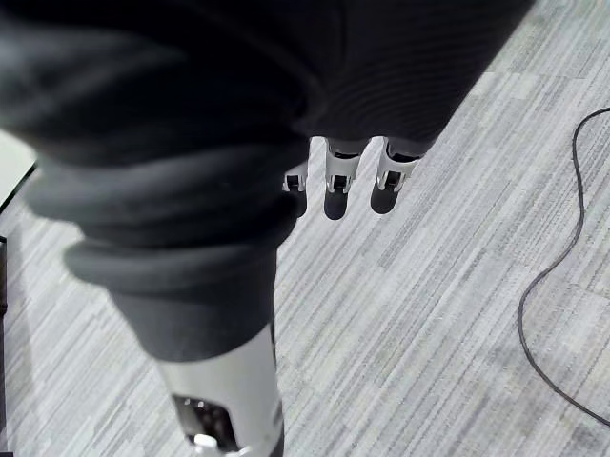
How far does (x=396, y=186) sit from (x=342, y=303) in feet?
1.91

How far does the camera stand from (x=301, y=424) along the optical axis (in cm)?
62.7

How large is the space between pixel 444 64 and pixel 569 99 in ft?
2.80

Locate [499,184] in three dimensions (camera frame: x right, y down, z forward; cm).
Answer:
(44.8, -12.3, 63.6)

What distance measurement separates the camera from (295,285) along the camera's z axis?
79.8 cm

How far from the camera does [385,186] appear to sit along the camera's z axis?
0.15 metres

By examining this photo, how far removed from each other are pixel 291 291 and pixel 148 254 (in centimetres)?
74.4

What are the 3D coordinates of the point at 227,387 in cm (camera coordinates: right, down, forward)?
(-2.1, 4.5, 8.7)

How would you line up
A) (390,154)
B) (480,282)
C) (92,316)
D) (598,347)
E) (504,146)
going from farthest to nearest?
(92,316) → (504,146) → (480,282) → (598,347) → (390,154)

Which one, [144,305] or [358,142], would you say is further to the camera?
[358,142]

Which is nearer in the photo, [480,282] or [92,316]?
[480,282]

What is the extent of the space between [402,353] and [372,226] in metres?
0.32

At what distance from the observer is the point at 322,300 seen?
0.73 m

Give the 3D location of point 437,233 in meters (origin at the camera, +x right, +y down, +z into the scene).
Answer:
(0.321, -0.014, 0.658)

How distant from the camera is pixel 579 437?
41.9cm

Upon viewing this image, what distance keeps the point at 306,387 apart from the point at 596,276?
0.59 m

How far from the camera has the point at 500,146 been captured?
670mm

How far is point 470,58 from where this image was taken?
0.07 m

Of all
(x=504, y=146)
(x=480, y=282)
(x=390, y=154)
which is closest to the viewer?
(x=390, y=154)

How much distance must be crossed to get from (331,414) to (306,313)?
22.8 centimetres

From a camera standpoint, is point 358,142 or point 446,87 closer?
point 446,87

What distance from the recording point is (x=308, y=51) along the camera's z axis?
0.190 ft

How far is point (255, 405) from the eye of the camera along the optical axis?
11.0 cm
